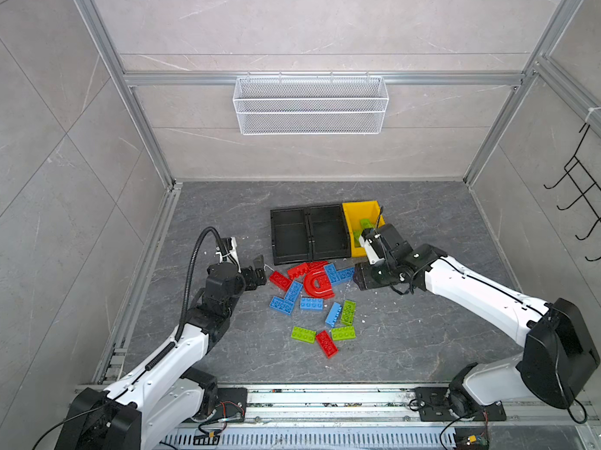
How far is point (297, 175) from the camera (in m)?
1.256
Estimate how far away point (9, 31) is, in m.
0.595
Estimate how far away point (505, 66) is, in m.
0.931
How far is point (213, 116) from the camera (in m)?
1.051
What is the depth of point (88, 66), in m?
0.830
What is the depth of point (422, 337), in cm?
85.9
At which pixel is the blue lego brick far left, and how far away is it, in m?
(280, 304), 0.898 m
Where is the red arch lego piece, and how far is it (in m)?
(318, 284), 0.946 m
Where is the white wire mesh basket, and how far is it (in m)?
(261, 109), 0.903 m
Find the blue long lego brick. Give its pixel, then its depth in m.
(293, 292), 0.919 m
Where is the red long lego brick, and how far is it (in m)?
(300, 271), 0.959 m
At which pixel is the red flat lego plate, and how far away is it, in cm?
(284, 283), 93.5 cm
